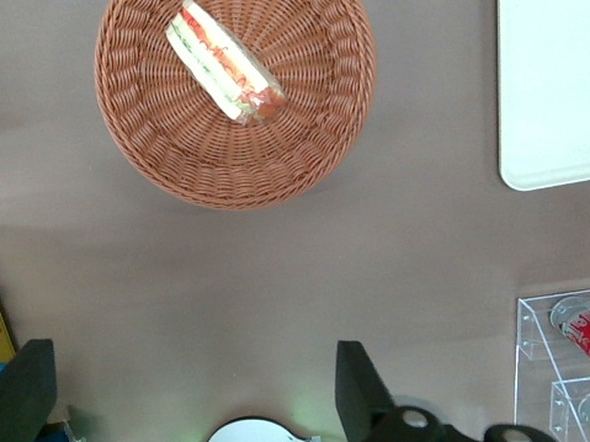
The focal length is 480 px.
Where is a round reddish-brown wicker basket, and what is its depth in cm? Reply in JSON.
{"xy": [147, 139], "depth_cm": 54.6}
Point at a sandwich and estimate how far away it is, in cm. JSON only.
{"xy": [226, 65], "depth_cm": 44.6}
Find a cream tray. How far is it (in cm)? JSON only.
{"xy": [564, 65], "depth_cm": 54.2}
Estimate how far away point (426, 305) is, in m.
0.647
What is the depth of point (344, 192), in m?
0.595
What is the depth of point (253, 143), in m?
0.563
